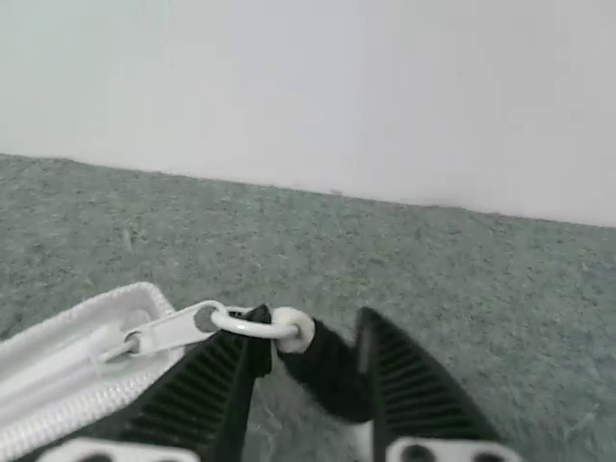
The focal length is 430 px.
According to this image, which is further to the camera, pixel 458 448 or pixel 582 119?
pixel 582 119

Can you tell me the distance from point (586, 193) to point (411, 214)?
15.6cm

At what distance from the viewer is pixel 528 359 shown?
0.921ft

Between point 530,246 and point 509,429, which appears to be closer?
point 509,429

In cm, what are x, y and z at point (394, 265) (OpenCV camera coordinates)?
(6.1, 2.6, 33.8)

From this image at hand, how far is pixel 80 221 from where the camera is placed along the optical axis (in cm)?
37.8

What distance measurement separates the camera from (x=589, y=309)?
31.0 centimetres

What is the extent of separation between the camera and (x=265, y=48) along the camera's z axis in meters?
0.355

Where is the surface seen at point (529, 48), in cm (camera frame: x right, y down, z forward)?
(15.6, -13.3, 31.7)

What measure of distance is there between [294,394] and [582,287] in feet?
0.753

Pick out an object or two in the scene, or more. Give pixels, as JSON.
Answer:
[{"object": "slider", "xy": [130, 341]}]

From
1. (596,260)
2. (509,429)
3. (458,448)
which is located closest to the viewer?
(458,448)

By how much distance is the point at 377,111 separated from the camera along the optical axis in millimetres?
374

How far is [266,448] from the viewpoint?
0.239 meters

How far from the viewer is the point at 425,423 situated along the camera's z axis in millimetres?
83

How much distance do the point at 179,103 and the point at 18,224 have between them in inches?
6.85

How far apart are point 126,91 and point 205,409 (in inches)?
15.18

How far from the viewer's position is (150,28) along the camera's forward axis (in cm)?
35.8
